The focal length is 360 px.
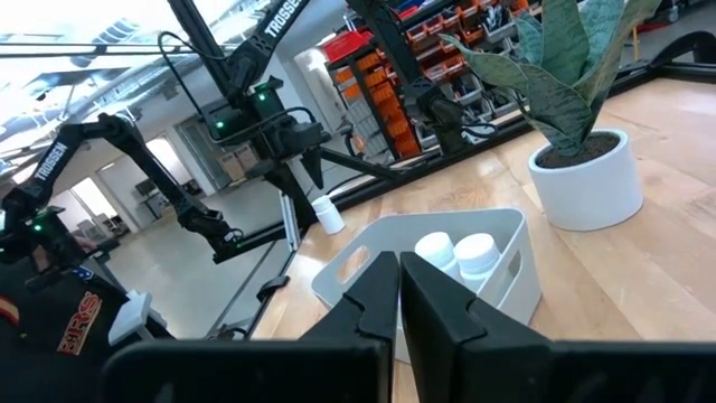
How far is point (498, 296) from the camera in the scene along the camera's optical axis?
0.282 m

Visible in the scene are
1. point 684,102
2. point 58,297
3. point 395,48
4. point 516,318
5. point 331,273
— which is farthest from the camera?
point 58,297

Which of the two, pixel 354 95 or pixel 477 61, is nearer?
pixel 477 61

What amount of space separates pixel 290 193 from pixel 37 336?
0.970 metres

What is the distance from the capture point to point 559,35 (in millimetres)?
326

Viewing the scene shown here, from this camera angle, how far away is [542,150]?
0.418 metres

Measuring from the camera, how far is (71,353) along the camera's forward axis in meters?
1.116

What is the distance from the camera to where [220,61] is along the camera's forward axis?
0.753 metres

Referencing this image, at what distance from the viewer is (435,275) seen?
0.277 feet

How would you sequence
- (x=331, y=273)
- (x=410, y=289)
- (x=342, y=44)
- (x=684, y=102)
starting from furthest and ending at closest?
(x=342, y=44) > (x=684, y=102) > (x=331, y=273) > (x=410, y=289)

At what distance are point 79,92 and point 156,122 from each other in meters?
0.900

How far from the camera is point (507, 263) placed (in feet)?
0.934

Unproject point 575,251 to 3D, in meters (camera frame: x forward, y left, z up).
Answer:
(0.358, -0.216, -0.048)

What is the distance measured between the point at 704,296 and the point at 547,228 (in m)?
0.165

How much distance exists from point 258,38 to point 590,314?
0.609 m

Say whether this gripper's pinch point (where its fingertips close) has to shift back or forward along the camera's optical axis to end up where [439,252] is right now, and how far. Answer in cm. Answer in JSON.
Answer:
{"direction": "forward", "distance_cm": 23.1}

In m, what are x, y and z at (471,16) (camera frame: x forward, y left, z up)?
(2.399, -0.752, 1.255)

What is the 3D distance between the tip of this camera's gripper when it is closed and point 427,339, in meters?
0.037

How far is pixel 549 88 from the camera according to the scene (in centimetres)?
33.4

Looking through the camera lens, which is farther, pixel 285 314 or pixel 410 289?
pixel 285 314

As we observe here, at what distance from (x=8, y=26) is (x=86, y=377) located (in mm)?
3661

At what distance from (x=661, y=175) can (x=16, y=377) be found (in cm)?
154.4

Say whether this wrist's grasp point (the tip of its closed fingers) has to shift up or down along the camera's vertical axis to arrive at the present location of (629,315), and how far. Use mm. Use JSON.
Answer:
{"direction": "down", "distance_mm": 67}

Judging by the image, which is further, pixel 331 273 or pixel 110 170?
pixel 110 170

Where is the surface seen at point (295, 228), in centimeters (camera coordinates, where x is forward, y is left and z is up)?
(79.7, 14.1, -5.7)

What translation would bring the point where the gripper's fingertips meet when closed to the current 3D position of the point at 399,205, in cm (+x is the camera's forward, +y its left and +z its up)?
(59.8, -6.8, 1.4)

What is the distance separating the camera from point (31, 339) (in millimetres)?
1080
